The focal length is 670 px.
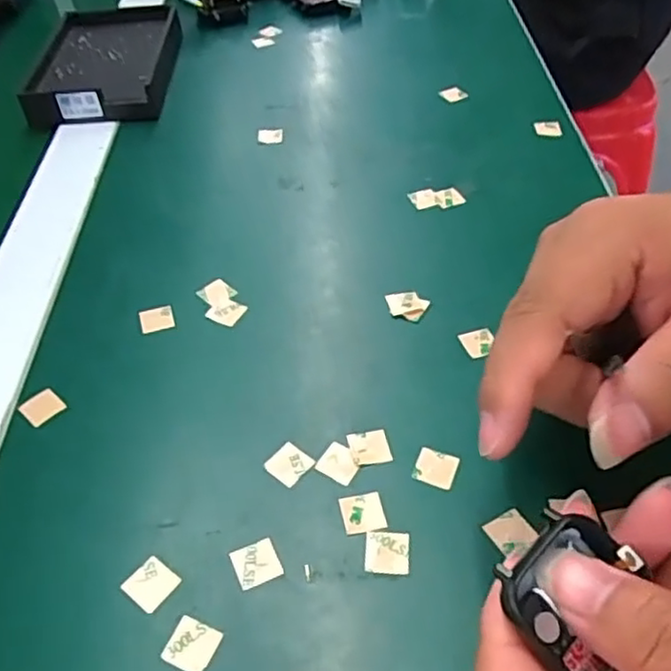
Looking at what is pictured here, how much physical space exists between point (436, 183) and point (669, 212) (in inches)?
7.53

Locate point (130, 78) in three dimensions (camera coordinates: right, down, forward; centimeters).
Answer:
(-14.2, -17.7, 46.3)

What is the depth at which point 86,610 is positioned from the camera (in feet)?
0.743

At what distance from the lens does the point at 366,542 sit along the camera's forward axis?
0.796 feet

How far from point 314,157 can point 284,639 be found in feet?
0.941

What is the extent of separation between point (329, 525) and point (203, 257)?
0.168 m

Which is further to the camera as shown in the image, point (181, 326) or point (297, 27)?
point (297, 27)

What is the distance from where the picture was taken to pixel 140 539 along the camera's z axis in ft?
0.803

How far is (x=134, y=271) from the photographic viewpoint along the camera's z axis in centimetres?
34.4

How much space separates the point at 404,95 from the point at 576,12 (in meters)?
0.564

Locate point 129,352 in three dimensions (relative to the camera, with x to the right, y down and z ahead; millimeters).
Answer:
(-95, 8, 308)

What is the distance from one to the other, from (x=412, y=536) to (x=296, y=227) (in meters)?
0.192

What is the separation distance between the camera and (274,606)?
8.96 inches

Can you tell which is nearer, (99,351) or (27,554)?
(27,554)

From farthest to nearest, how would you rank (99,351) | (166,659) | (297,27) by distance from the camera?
1. (297,27)
2. (99,351)
3. (166,659)

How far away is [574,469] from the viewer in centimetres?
25.4

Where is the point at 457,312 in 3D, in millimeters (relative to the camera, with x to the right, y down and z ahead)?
(58, -11, 321)

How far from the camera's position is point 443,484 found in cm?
25.9

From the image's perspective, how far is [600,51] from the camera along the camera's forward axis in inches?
36.98

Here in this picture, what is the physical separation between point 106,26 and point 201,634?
476 millimetres

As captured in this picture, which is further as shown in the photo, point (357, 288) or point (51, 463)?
point (357, 288)

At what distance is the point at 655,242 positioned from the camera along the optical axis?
209 millimetres

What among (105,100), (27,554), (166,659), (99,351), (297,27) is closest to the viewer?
(166,659)
